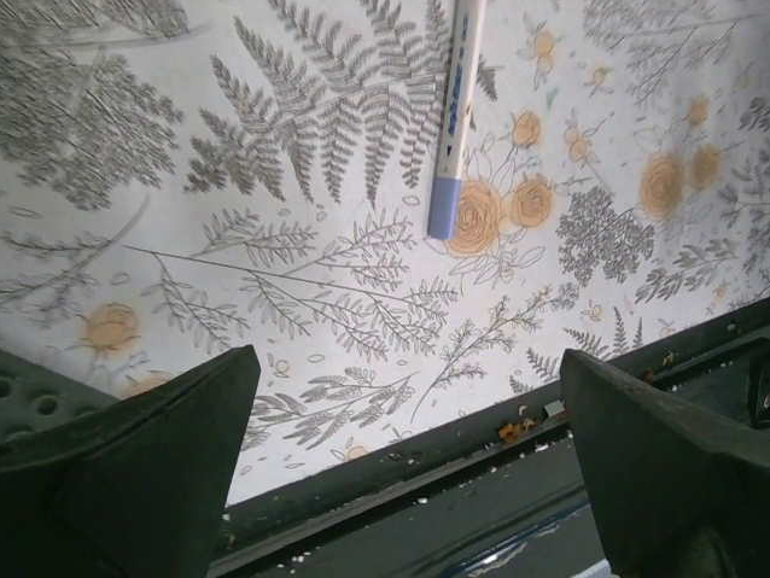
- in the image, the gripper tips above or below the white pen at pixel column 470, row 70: below
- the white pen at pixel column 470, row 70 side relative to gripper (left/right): right
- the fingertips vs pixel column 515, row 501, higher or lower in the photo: higher
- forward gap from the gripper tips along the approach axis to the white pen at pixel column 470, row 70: 6.2 in
